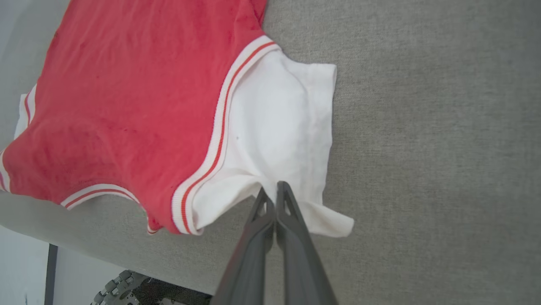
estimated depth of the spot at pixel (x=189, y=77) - 18.7 centimetres
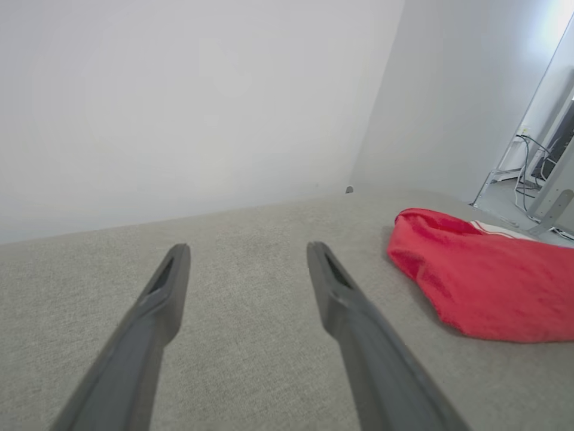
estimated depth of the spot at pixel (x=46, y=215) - 39.2 centimetres
